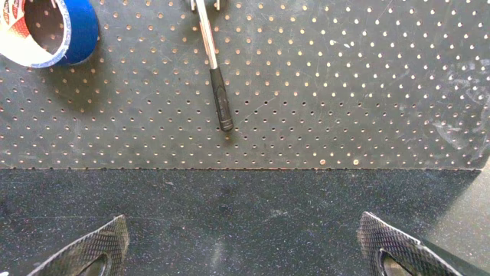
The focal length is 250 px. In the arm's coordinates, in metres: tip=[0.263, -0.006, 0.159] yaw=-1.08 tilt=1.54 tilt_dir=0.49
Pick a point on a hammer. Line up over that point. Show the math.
Hammer: pixel (212, 65)
Going straight down, the gripper lands: below the image
Offset right in the image ≈ -0.043 m
Offset up in the image ≈ 0.234 m
Image right, in the arm's axes = (cos(yaw), sin(yaw)) = (cos(-1.08), sin(-1.08)) = (0.471, -0.882)
Image up, in the arm's axes = (-sin(yaw), cos(yaw)) = (0.882, 0.471)
Move = offset right * image right + offset up * image up = -0.043 * (0.471, -0.882) + 0.234 * (0.882, 0.471) = (0.186, 0.148) m
New position = tip + move = (0.263, -0.006) + (0.186, 0.148) = (0.449, 0.142) m
Distance to move = sqrt(0.186^2 + 0.148^2) = 0.238 m
Lined up already (within 0.02 m)? 0.238 >= 0.02, so no
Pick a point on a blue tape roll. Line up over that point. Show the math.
Blue tape roll: pixel (47, 31)
Going straight down, the gripper lands: below the image
Offset right in the image ≈ -0.239 m
Offset up in the image ≈ 0.243 m
Image right, in the arm's axes = (cos(yaw), sin(yaw)) = (cos(-1.08), sin(-1.08)) = (0.471, -0.882)
Image up, in the arm's axes = (-sin(yaw), cos(yaw)) = (0.882, 0.471)
Move = offset right * image right + offset up * image up = -0.239 * (0.471, -0.882) + 0.243 * (0.882, 0.471) = (0.102, 0.325) m
New position = tip + move = (0.263, -0.006) + (0.102, 0.325) = (0.365, 0.319) m
Distance to move = sqrt(0.102^2 + 0.325^2) = 0.341 m
Lined up already (within 0.02 m)? 0.341 >= 0.02, so no
